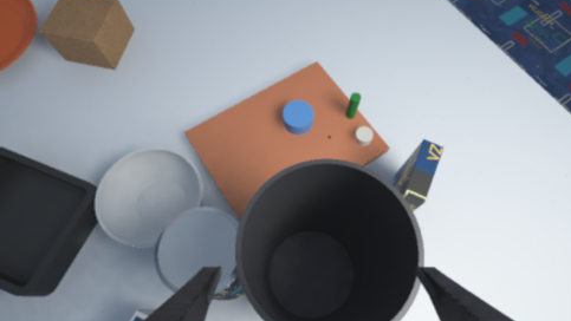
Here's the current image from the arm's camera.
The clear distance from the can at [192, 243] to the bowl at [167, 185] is 18 mm.
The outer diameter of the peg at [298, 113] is 36 mm.
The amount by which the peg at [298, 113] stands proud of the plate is 18 mm.
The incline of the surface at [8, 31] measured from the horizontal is 0 degrees.
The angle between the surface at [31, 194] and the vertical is 90 degrees.
